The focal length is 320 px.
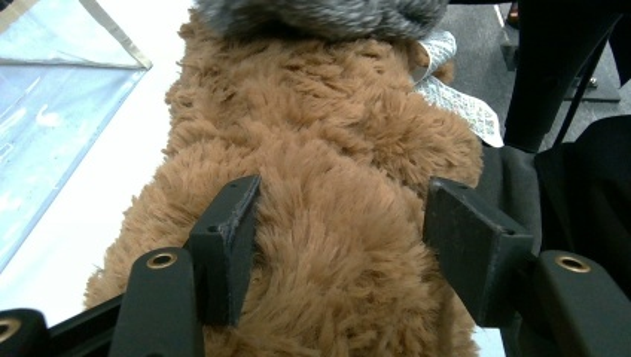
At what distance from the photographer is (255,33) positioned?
154 millimetres

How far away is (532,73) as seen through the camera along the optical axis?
419 millimetres

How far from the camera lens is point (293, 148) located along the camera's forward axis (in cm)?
11.1

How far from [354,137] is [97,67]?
1.082 ft

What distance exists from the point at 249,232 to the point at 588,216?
30.2cm

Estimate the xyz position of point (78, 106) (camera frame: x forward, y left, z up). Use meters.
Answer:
(0.297, 0.221, 0.067)

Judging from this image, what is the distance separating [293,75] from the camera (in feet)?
0.452

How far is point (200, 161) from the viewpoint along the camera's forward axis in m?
0.110

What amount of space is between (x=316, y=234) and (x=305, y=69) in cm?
8.0

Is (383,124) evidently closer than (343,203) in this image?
No

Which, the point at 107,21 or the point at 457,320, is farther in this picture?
the point at 107,21

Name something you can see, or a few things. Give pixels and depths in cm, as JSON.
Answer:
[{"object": "brown fur", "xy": [328, 149], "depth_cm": 11.2}]

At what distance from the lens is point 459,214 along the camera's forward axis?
0.082 metres

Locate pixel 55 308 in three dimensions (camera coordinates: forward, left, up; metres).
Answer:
(0.195, 0.159, -0.079)

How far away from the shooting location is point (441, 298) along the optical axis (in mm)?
89

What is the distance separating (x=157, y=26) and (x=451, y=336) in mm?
414

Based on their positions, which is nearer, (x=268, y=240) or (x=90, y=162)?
(x=268, y=240)

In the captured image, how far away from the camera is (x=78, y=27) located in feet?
1.216
